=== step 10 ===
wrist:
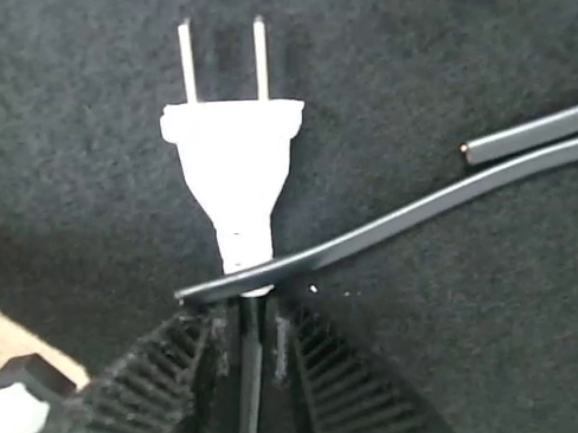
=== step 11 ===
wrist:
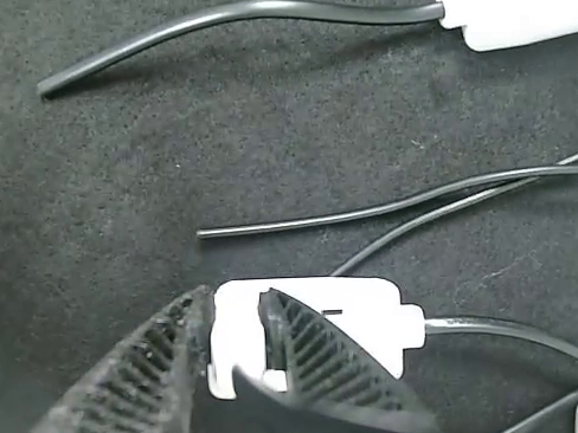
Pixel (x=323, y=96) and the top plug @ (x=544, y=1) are 6.8cm apart.
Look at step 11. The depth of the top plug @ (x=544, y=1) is 16.0cm.
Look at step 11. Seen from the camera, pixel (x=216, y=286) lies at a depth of 16.5cm.
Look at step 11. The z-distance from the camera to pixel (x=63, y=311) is 16.1cm.
